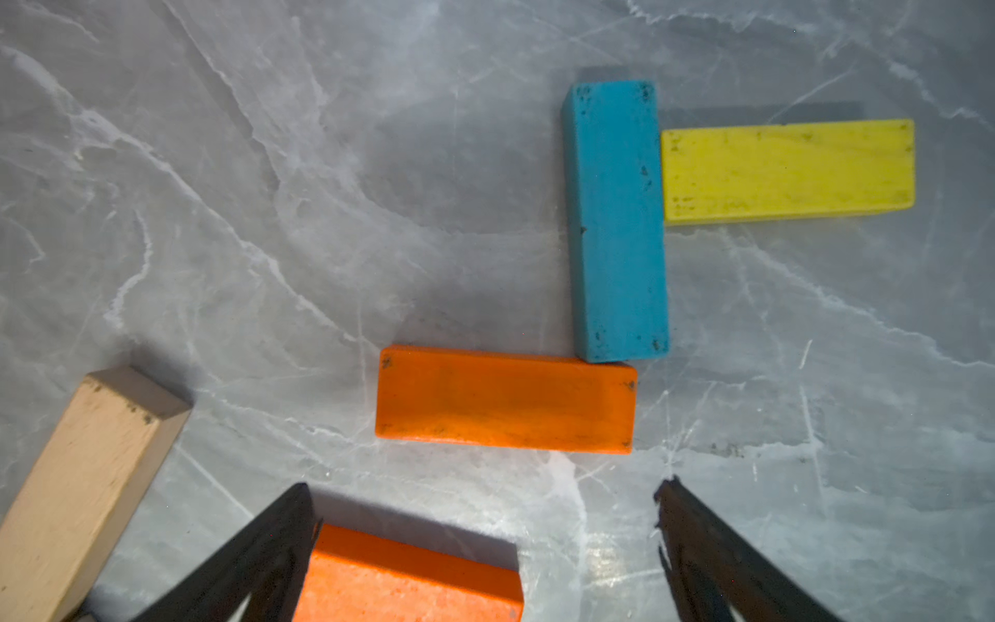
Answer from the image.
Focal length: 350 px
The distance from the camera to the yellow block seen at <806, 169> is 122 mm.
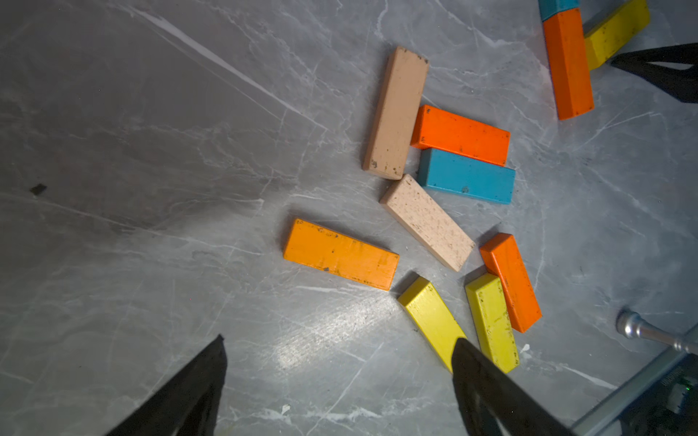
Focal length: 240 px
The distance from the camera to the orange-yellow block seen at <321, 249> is 174 mm.
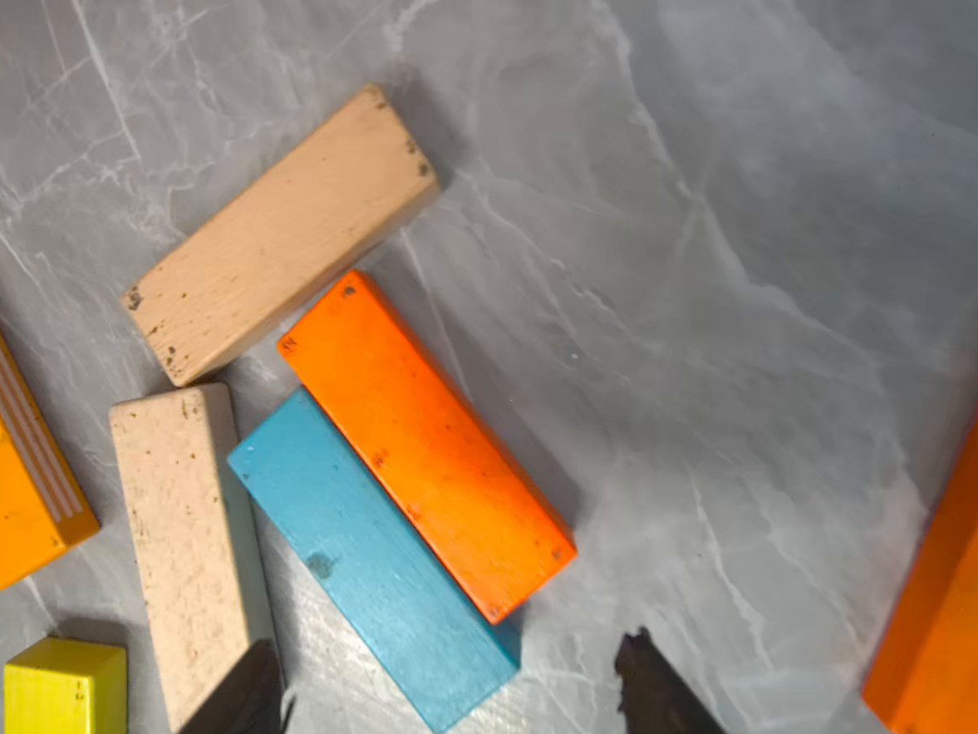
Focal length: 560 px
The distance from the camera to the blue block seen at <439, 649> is 148 mm.
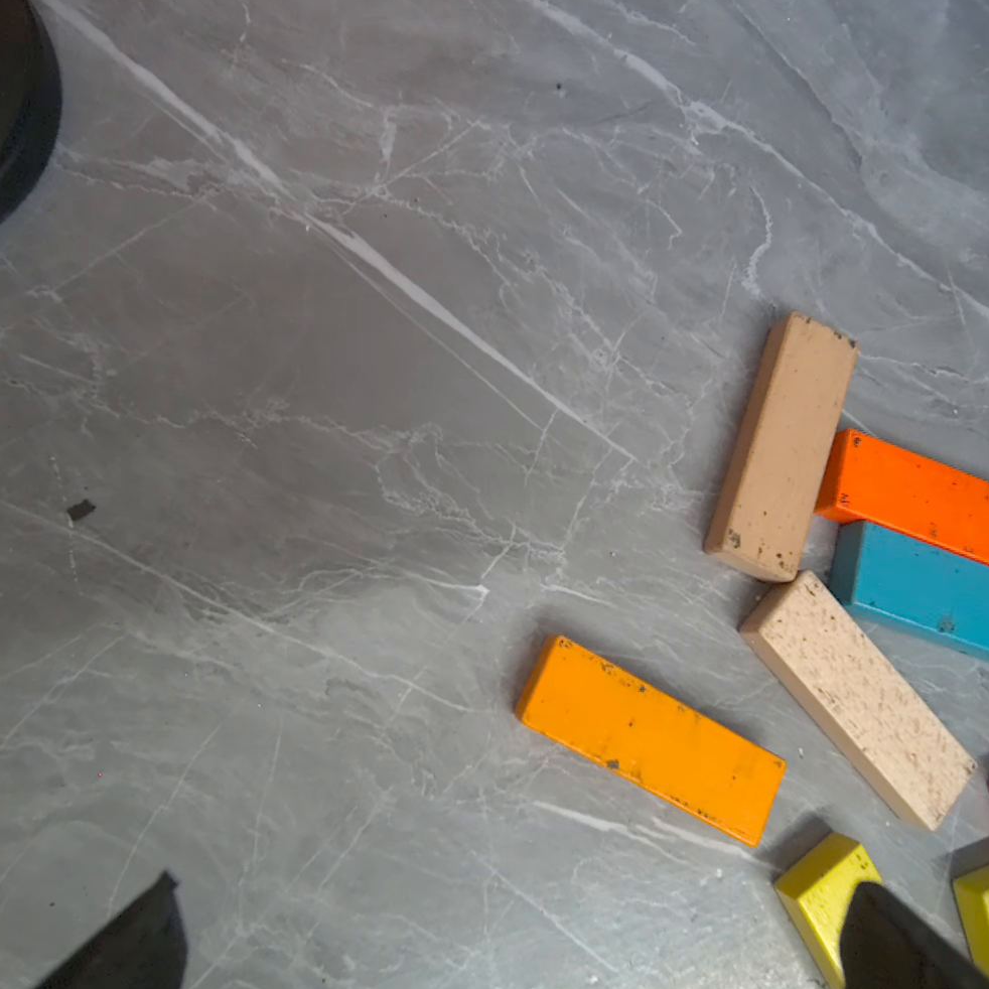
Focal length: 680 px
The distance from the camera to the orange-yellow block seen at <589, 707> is 209 mm.
